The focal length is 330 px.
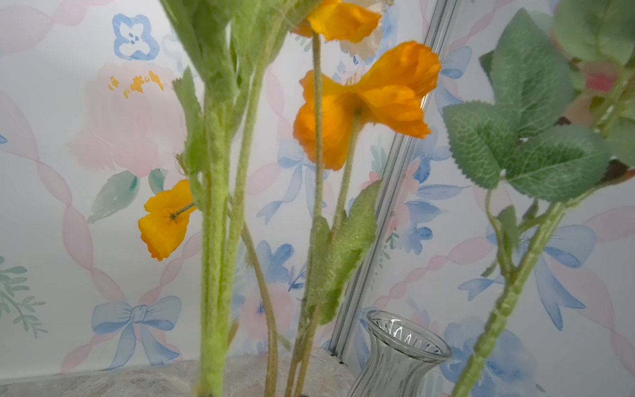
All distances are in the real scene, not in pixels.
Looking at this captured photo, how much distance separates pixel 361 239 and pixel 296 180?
0.505 m

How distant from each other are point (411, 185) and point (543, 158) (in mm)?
654

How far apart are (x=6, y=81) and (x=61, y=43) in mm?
77

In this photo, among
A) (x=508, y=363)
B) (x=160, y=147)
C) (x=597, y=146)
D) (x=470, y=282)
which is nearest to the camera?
(x=597, y=146)

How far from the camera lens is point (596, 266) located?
573 millimetres

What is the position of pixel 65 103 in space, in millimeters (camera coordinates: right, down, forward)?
(-322, -115, 376)

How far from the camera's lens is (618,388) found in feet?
1.742

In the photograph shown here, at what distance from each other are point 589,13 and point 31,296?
1.905 ft

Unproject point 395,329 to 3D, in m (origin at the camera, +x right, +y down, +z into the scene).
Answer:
(0.097, 0.162, 0.447)

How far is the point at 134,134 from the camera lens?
440 mm

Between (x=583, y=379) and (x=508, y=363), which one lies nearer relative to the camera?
(x=583, y=379)

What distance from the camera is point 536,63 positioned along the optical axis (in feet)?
0.553

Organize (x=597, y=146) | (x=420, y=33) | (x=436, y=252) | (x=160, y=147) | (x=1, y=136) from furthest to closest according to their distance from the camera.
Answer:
(x=420, y=33) > (x=436, y=252) > (x=160, y=147) > (x=1, y=136) > (x=597, y=146)

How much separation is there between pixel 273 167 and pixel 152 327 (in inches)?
13.51

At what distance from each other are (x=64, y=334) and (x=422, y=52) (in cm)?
54.4

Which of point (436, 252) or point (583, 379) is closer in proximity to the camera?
point (583, 379)

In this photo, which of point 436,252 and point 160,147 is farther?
point 436,252

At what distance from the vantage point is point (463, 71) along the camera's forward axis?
2.535 feet

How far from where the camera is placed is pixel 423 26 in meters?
0.803

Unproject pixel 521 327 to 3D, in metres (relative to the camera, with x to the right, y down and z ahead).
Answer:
(0.335, 0.207, 0.620)

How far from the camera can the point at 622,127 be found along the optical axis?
0.540 feet

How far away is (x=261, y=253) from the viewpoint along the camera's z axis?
63.8 cm

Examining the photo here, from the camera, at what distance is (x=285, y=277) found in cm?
69.5
